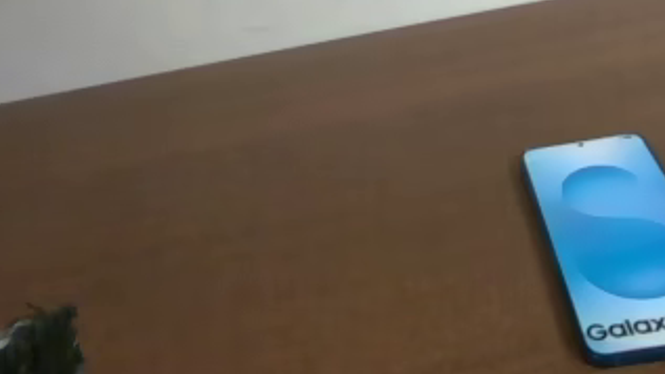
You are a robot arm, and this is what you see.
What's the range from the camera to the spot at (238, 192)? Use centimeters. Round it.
45 cm
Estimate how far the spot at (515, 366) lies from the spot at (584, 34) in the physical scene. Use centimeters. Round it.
34 cm
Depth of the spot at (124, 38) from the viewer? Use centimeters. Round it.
61 cm
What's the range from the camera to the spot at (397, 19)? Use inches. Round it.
24 in
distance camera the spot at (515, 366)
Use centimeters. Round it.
30 cm
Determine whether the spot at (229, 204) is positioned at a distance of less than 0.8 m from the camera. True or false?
True
